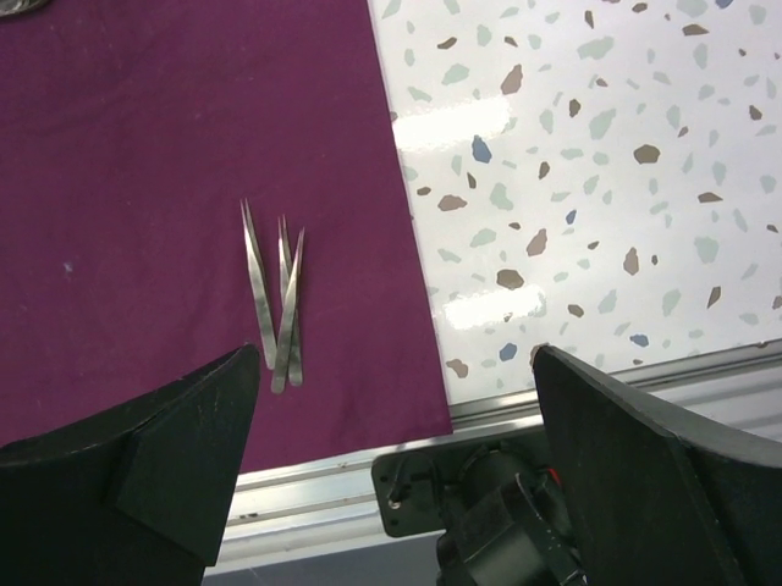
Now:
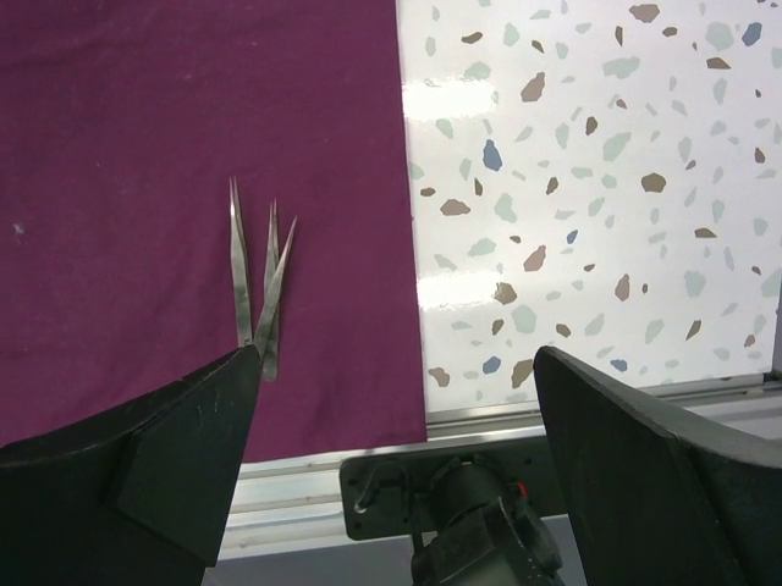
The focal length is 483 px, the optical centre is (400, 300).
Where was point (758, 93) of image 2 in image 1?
[742, 52]
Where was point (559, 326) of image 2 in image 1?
[570, 307]
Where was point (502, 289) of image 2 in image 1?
[508, 276]
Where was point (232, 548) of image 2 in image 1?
[279, 552]
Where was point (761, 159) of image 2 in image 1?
[758, 116]
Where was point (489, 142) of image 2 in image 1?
[476, 137]
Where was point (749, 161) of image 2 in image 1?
[745, 120]
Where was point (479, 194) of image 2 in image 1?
[473, 187]
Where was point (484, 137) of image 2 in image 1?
[471, 133]
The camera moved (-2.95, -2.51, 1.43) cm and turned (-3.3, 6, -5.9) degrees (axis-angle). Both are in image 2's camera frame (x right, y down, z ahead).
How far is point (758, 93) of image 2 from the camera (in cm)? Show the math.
Same point in image 1: (742, 52)
Lens distortion: small
Corrected for the turn = (742, 52) rotated by (3.3, -6, 5.9) degrees = (703, 67)
Parallax in x = 703 - 758 = -55 px
Pixels from centre = 703 - 400 = 303 px
Depth = (focal length * move right - pixels from centre * move ahead) / parallax = (483 * (-2.95) - 303 * 1.43) / (-55) = (-1424.85 - 433.29) / (-55) = -1858.14 / (-55) = 33.8 cm
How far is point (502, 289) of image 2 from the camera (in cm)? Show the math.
Same point in image 1: (508, 276)
Lens distortion: small
Corrected for the turn = (508, 276) rotated by (3.3, -6, 5.9) degrees = (460, 257)
Parallax in x = 460 - 502 = -42 px
Pixels from centre = 460 - 400 = 60 px
Depth = (focal length * move right - pixels from centre * move ahead) / parallax = (483 * (-2.95) - 60 * 1.43) / (-42) = (-1424.85 - 85.8) / (-42) = -1510.65 / (-42) = 36.0 cm
